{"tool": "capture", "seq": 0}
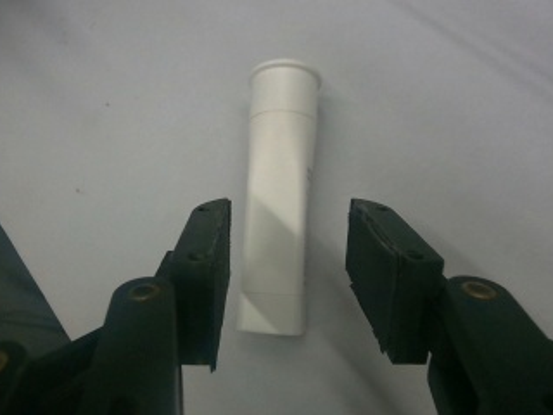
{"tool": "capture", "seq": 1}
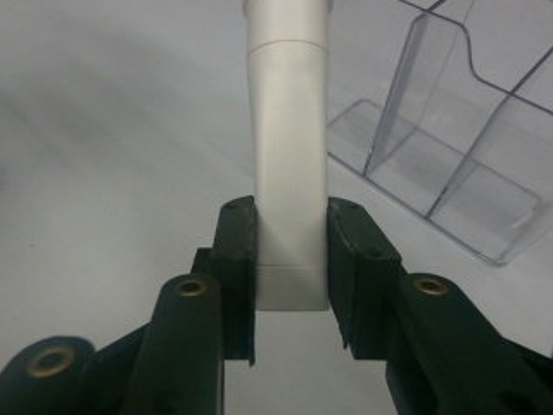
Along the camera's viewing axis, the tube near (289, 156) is 9.0 cm out.
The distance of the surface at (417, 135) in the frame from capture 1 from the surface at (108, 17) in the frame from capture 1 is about 28.8 cm.
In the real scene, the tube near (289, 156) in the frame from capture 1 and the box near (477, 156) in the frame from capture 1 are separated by 10.5 cm, point to point.
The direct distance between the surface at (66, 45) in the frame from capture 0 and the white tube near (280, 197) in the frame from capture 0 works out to 14.6 cm.
